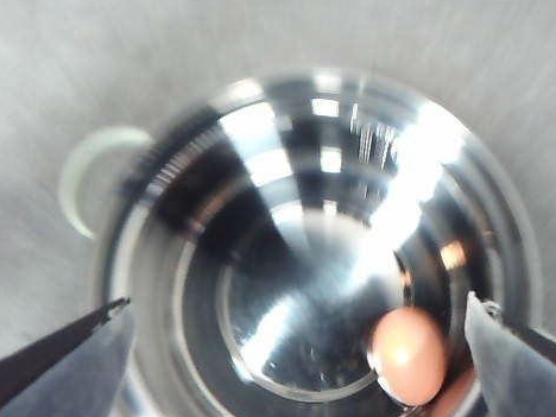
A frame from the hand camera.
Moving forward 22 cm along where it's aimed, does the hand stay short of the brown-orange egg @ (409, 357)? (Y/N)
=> N
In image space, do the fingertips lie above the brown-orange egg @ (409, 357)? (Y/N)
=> Y.
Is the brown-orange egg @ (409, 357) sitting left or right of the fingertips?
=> Right, I think.
